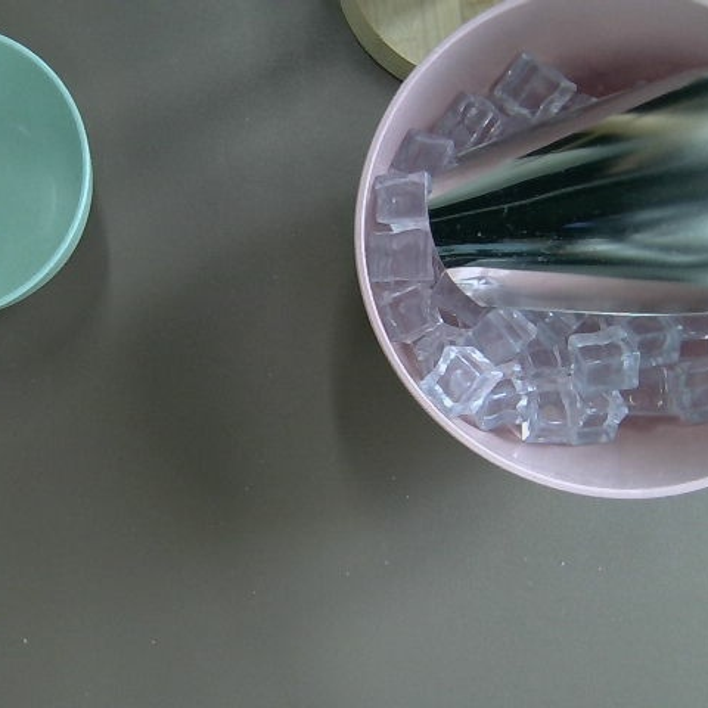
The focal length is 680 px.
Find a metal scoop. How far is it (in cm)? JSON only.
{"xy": [602, 210], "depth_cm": 25.6}
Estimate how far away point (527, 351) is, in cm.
29.5
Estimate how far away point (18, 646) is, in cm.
34.5
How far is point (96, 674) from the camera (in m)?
0.34
